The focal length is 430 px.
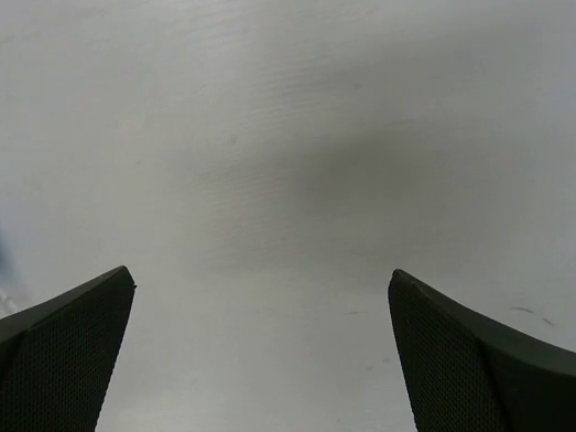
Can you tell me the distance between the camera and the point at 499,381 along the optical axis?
0.076m

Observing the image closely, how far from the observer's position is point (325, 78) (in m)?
0.235

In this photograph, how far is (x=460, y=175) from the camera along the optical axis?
25.4cm

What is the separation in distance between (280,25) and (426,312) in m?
0.172

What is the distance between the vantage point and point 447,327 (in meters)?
0.099

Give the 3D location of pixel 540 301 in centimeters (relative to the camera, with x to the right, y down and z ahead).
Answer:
(16.9, 5.7, 29.0)

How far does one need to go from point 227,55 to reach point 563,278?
0.821 ft

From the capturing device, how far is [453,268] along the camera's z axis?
0.284 meters

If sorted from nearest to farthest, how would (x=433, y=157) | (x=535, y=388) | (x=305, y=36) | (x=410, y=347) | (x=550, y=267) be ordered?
(x=535, y=388)
(x=410, y=347)
(x=305, y=36)
(x=433, y=157)
(x=550, y=267)

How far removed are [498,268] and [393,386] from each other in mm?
130

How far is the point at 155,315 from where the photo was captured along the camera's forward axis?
1.084ft

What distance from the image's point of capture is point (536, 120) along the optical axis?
235 mm

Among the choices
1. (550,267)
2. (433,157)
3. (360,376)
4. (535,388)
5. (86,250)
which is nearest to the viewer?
(535,388)

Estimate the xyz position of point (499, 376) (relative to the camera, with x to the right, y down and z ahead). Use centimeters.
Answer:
(3.8, 2.8, 7.6)

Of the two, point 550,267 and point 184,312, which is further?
point 184,312

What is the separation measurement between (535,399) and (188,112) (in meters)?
0.227

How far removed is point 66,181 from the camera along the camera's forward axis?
28.1 centimetres

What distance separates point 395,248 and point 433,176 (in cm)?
5.3

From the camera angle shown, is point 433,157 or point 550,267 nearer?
point 433,157

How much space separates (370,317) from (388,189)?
0.102 metres

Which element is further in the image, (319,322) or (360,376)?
(360,376)

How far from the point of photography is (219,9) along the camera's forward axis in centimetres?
22.4

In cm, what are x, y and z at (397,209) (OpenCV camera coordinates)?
(6.7, -0.4, 26.8)
